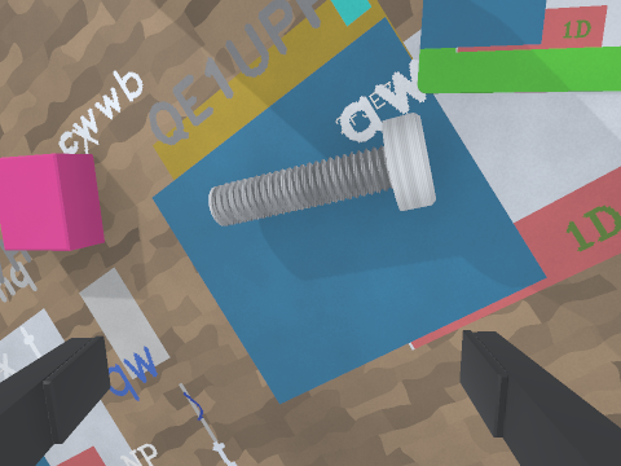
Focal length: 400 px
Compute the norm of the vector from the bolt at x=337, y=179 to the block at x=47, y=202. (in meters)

0.124 m

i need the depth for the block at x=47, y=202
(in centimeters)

17.0 cm

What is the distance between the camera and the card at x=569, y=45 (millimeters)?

127 mm

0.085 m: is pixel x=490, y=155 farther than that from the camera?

Yes

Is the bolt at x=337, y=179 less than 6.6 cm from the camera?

No

